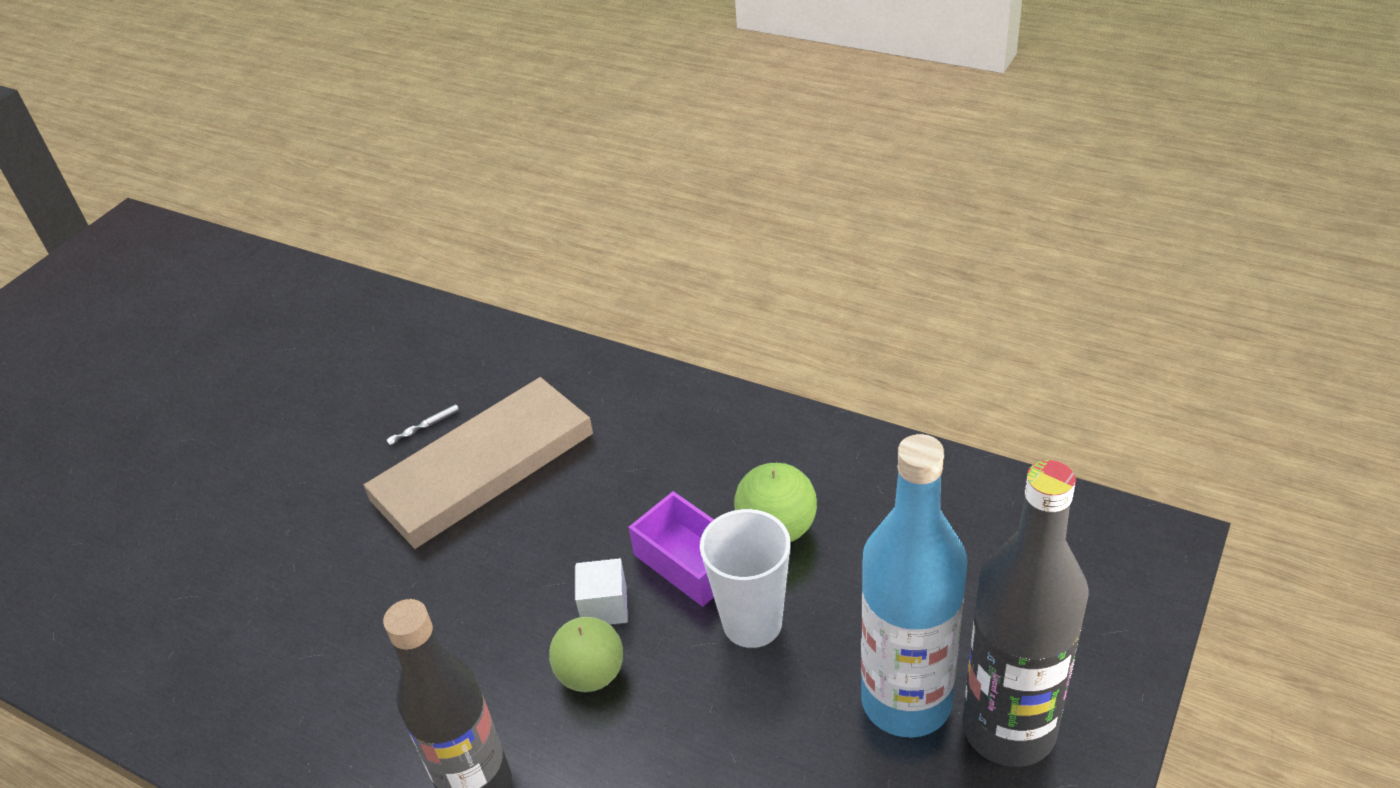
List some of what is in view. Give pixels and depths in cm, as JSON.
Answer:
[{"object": "tray", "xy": [674, 545], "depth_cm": 116.0}]

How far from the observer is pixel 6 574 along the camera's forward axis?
1.21 meters

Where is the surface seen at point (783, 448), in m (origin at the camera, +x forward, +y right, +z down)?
(1.244, 0.085, 0.056)

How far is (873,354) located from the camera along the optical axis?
2442 millimetres

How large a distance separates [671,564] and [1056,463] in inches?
16.47

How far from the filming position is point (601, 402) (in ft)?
4.32

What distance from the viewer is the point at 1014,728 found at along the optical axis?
932mm

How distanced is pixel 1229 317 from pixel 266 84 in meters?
2.63

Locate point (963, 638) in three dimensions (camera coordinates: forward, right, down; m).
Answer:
(1.061, 0.230, 0.213)

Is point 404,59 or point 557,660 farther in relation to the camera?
point 404,59

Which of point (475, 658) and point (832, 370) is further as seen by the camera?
point (832, 370)

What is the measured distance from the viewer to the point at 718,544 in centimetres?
104.9

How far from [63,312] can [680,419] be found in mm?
816

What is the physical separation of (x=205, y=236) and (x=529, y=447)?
0.66m

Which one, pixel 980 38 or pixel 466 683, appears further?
pixel 980 38

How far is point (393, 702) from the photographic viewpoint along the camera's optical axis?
1063 mm

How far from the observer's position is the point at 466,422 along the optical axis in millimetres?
1275

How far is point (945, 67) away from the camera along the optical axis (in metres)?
3.23
